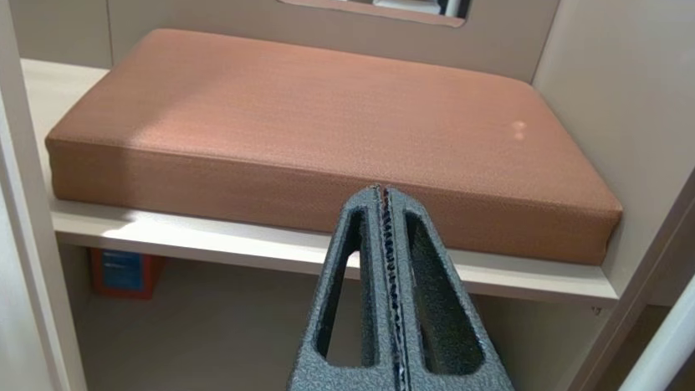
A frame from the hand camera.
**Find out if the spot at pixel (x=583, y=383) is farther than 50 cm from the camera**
yep

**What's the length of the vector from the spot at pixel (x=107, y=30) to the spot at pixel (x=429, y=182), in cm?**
69.3 cm

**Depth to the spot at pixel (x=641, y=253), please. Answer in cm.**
61.6 cm

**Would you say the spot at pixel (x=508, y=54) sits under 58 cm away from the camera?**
nope

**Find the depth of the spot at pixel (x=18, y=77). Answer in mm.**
458 mm

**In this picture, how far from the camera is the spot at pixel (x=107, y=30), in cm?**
98.1 cm

